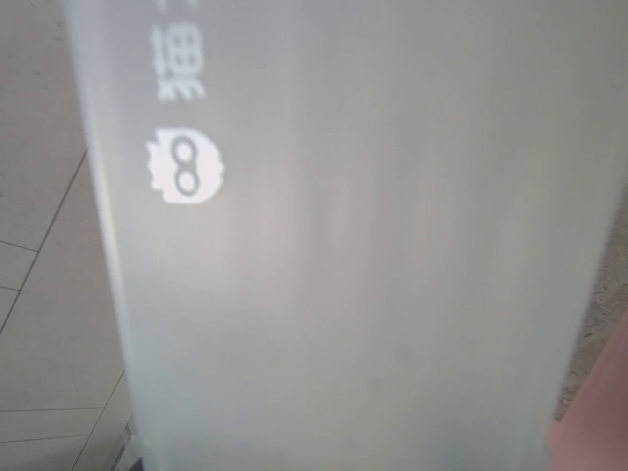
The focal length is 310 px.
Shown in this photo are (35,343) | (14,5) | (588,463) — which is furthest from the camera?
(35,343)

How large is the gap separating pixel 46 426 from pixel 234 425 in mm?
431

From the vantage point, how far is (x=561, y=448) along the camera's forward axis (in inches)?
6.52

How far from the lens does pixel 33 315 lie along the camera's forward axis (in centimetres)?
29.8

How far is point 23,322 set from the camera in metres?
0.293

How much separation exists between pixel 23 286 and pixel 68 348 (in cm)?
8.1

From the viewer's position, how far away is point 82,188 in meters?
0.291

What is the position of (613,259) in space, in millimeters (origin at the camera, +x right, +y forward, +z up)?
(173, 181, -13)

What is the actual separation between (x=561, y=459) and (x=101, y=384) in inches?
17.34

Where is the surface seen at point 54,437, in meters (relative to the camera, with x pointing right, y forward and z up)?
(-0.303, 0.350, -0.220)

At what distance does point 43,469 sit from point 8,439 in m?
0.068

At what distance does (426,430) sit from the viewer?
61 millimetres

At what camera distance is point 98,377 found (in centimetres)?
35.8

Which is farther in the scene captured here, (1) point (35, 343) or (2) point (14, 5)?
(1) point (35, 343)

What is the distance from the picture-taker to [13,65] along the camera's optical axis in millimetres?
242

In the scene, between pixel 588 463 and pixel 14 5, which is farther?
pixel 14 5

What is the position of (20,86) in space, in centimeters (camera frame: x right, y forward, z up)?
(-22.3, 24.7, 10.5)

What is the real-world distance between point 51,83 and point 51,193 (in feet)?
0.275

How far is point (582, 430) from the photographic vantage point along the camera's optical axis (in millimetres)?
163

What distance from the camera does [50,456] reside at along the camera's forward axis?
1.165ft

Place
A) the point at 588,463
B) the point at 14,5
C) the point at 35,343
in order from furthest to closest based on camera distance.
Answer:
the point at 35,343
the point at 14,5
the point at 588,463
